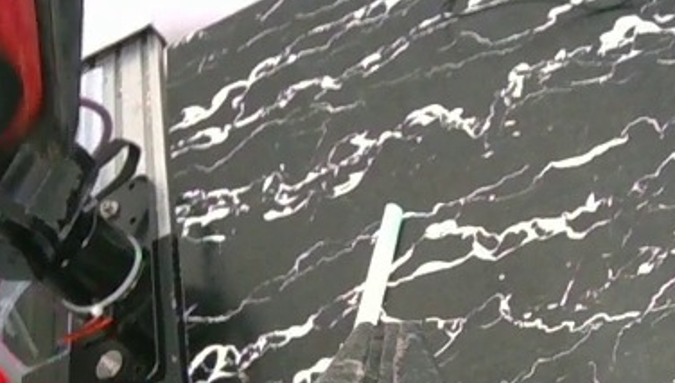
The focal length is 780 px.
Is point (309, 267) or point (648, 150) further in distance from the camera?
point (309, 267)

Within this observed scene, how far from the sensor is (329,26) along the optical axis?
684mm

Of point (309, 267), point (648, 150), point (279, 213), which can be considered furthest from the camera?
point (279, 213)

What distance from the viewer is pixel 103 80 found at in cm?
79.0

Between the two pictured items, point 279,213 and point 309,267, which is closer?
point 309,267

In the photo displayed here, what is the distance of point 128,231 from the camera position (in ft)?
2.031

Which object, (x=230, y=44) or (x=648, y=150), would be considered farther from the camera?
(x=230, y=44)

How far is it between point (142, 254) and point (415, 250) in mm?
213

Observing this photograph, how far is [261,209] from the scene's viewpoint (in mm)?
576

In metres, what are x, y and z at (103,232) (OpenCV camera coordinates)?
(-0.157, 0.029, 0.550)

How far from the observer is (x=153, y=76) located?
75.5 centimetres

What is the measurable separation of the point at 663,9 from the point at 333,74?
0.841ft

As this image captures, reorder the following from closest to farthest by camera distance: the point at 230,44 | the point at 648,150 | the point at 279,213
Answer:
the point at 648,150 < the point at 279,213 < the point at 230,44

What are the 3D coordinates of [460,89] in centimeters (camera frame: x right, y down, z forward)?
(9.1, -7.4, 56.5)

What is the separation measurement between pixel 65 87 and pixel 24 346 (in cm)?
49.1

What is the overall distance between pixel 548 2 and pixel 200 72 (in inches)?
12.40

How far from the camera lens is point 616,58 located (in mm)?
518

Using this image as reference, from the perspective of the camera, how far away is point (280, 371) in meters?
0.476

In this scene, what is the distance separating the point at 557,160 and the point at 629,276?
0.100 metres

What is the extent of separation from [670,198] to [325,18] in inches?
14.36

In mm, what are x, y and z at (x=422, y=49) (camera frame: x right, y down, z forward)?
(68, -110, 612)

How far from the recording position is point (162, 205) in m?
0.627

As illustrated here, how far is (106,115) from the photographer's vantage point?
74.2 cm
